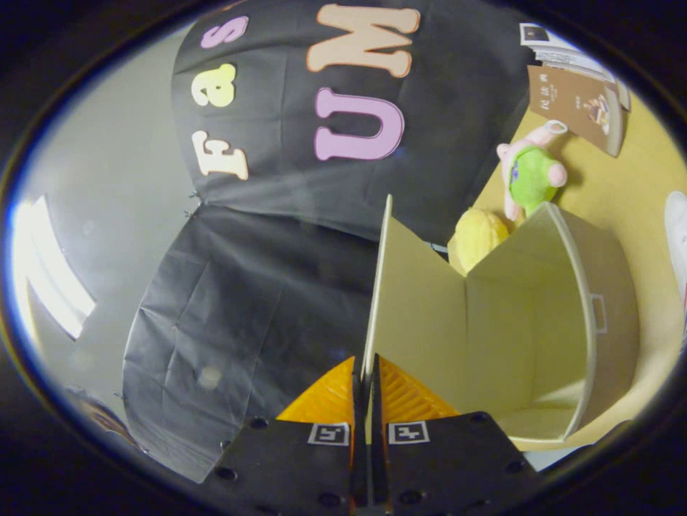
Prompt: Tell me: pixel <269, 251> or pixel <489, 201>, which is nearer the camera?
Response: Comparing pixel <269, 251> with pixel <489, 201>, the nearer to the camera is pixel <489, 201>.

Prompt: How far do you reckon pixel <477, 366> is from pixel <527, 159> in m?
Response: The estimated distance from pixel <527, 159> to pixel <477, 366> is 0.387m.

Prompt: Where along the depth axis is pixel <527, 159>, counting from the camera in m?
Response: From the lens, pixel <527, 159> is about 0.271m away.

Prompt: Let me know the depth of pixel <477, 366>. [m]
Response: Along the camera's viewing axis, pixel <477, 366> is 0.245m out.

